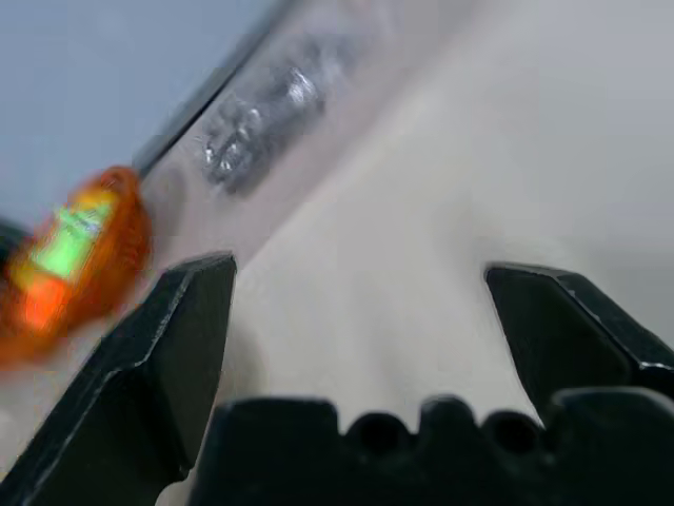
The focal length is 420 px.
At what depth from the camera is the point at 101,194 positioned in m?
0.48

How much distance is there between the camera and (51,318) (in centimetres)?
37.0

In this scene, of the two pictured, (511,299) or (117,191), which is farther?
(117,191)

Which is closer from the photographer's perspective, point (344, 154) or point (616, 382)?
point (616, 382)

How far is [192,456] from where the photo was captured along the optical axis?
0.07 metres

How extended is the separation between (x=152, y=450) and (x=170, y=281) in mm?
27

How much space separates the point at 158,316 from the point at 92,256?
0.39m

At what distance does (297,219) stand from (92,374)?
0.25 metres

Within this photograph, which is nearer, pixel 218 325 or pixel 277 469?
pixel 277 469

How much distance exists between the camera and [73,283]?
38.5 cm

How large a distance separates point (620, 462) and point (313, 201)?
26.6 centimetres

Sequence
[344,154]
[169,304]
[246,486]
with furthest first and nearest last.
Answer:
[344,154], [169,304], [246,486]

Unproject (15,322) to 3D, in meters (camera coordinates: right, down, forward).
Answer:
(-0.287, 0.063, 0.372)

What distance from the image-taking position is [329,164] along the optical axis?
1.037ft

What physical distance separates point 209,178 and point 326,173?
0.11 metres

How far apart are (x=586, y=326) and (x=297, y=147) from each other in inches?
12.39

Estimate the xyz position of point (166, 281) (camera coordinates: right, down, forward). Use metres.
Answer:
(-0.029, 0.005, 0.074)

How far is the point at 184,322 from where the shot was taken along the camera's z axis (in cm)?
6.9

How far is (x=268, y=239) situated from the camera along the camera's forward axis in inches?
12.18

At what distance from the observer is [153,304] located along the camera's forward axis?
0.07m

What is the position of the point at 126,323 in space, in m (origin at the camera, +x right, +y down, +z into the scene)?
(-0.032, 0.011, 0.065)

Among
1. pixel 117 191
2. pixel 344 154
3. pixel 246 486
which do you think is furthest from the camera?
pixel 117 191

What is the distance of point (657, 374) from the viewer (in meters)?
0.06
